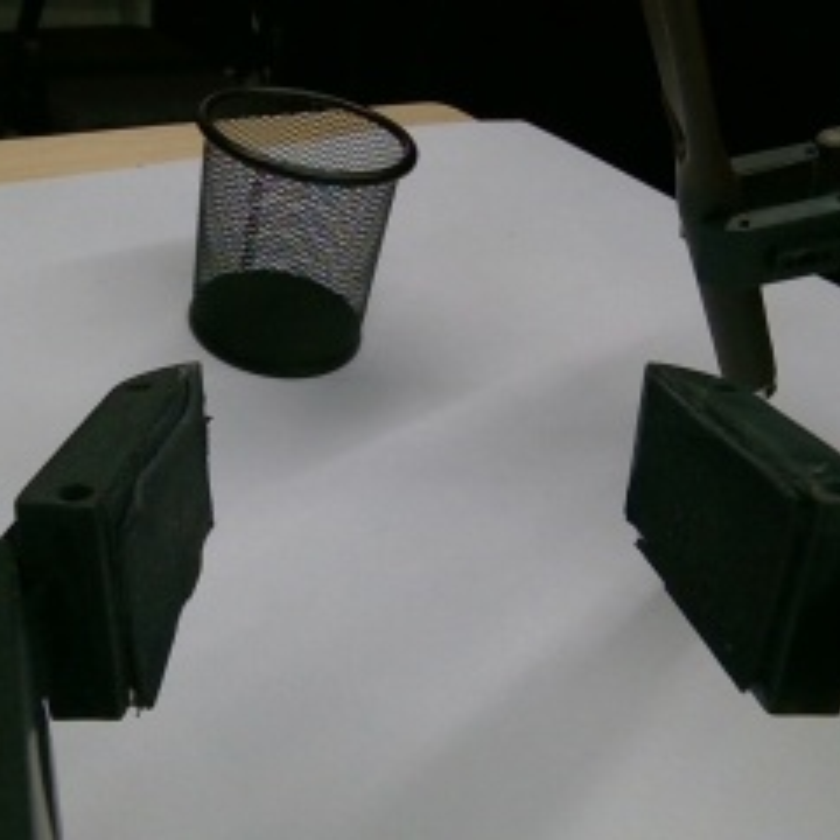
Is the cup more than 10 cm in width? No.
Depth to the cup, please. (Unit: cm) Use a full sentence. In this image, the depth of the cup is roughly 32.0 cm.
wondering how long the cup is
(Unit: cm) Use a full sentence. The estimated length of the cup is 12.7 cm.
